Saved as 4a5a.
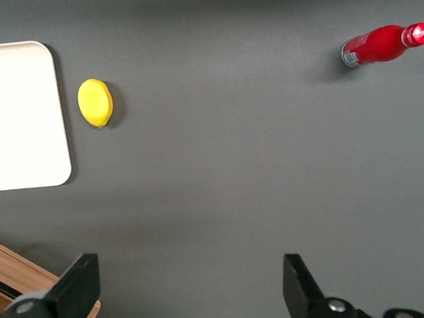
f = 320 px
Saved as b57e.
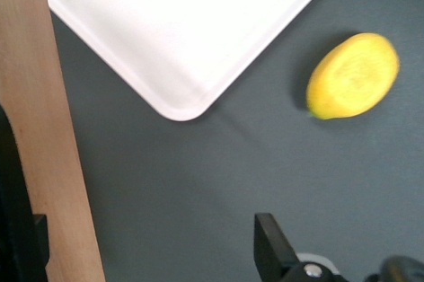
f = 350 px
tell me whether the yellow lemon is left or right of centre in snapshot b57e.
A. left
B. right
B.
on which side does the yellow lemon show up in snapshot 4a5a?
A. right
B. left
B.
